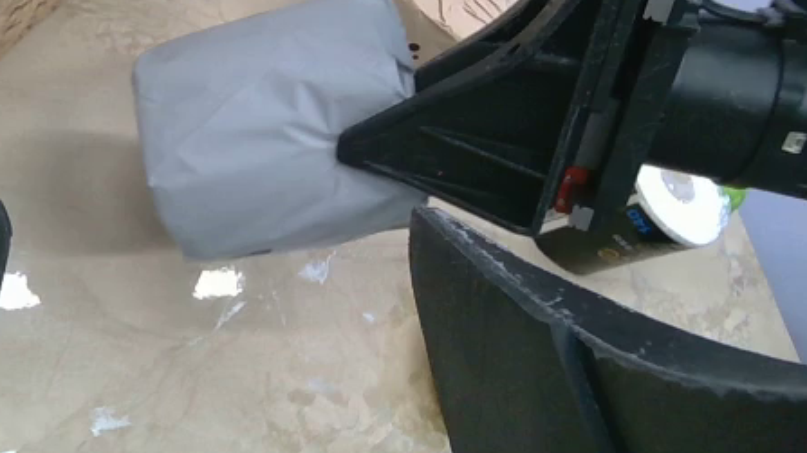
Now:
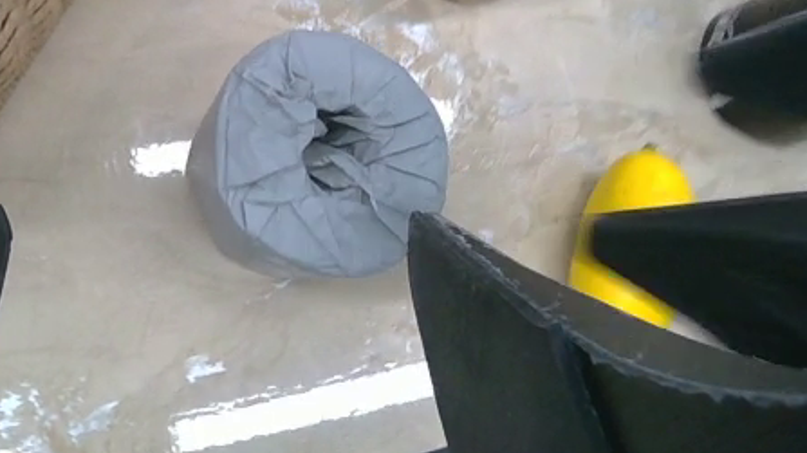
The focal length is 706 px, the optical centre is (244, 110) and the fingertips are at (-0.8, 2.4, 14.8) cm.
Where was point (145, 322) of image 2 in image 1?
[53, 366]
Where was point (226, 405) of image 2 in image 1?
out of view
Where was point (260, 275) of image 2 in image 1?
[174, 328]
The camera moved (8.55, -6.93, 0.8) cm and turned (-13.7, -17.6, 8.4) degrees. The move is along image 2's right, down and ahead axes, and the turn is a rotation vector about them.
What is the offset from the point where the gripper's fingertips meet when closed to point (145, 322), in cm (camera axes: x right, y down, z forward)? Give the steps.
Same point in image 1: (53, 366)
Lens distortion: small
Without the rotation = (53, 366) rotated by (13.7, 17.6, -8.4) degrees = (303, 190)
Disparity in x = 303 − 145 = 158 px
Pixels from centre = 303 − 244 = 59 px
Depth = (focal length × move right − pixels from centre × move ahead) ÷ disparity = (706 × 8.55 − 59 × 0.8) ÷ 158 = (6036.3 − 47.2) ÷ 158 = 5989.1 ÷ 158 = 37.9 cm
Right of the camera = (x − centre x) × depth ÷ focal length = (145 − 244) × 37.9 ÷ 706 = -5.3 cm
Down from the camera = (y − centre y) × depth ÷ focal length = (322 − 110) × 37.9 ÷ 706 = 11.4 cm
From the fingertips = (right, down, depth) − fingertips = (-5.3, 11.4, 37.9) − (-0.8, 2.4, 14.8) = (-4.5, 9.0, 23.1) cm
Would the fingertips close on that exact spot? no
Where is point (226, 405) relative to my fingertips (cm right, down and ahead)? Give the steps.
Same point in image 1: out of view, so can't triangulate
Depth ≈ 37.4 cm
Right of the camera = (x − centre x) × depth ÷ focal length = (226 − 244) × 37.4 ÷ 706 = -1.0 cm
Down from the camera = (y − centre y) × depth ÷ focal length = (405 − 110) × 37.4 ÷ 706 = 15.6 cm
From the fingertips = (right, down, depth) − fingertips = (-1.0, 15.6, 37.4) − (-0.8, 2.4, 14.8) = (-0.2, 13.2, 22.6) cm
Would the fingertips close on that exact spot? no
